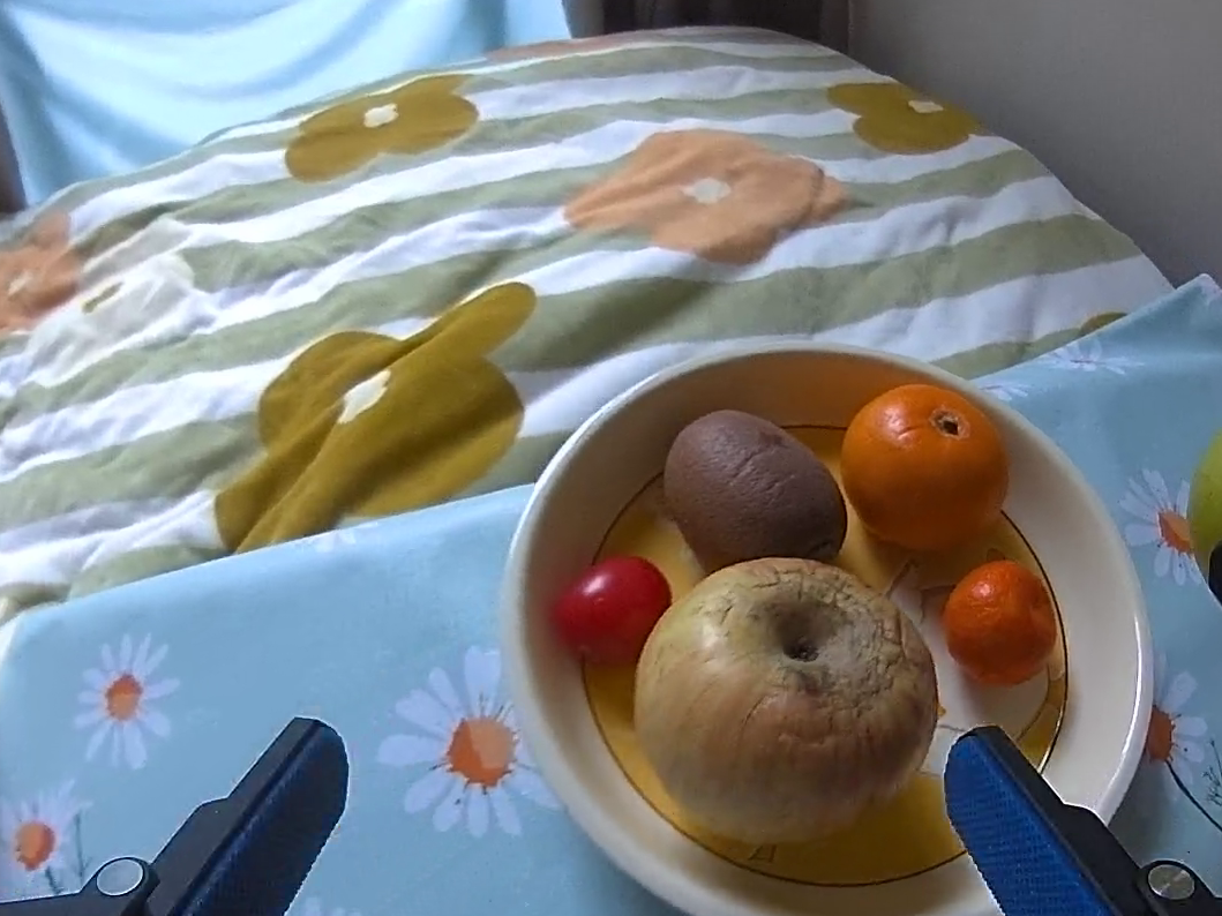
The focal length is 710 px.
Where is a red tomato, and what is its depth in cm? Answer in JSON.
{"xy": [612, 609], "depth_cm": 19.5}
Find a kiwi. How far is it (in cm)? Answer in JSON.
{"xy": [754, 488], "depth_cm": 20.4}
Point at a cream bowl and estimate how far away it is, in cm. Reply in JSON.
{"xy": [1111, 557], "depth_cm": 20.0}
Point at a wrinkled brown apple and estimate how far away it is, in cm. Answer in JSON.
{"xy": [785, 701], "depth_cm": 13.9}
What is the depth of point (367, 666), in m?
0.217
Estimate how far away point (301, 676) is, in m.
0.214
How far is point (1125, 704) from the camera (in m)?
0.173
